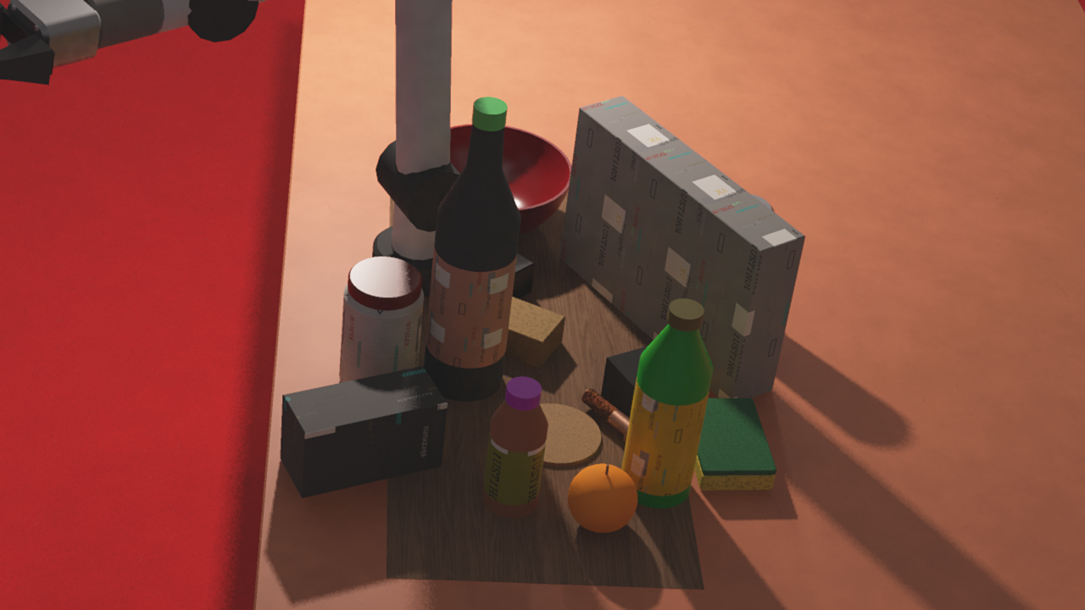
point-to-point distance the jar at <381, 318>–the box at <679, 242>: 1 foot
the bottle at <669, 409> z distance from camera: 6 feet
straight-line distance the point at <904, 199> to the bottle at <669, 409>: 2 feet
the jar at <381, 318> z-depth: 6 feet
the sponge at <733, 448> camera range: 6 feet
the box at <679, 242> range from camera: 6 feet
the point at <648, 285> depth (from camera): 7 feet
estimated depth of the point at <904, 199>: 8 feet
